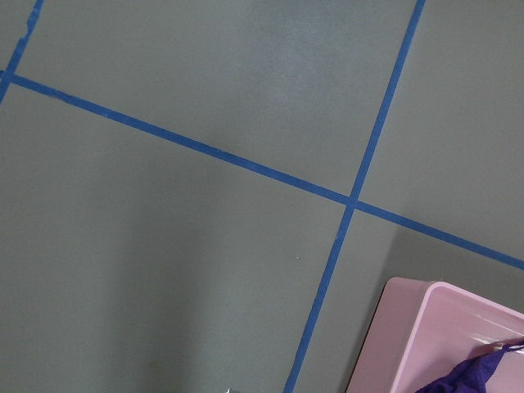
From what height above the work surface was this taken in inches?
16.5 inches

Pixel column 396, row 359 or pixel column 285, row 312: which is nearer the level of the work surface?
pixel column 285, row 312

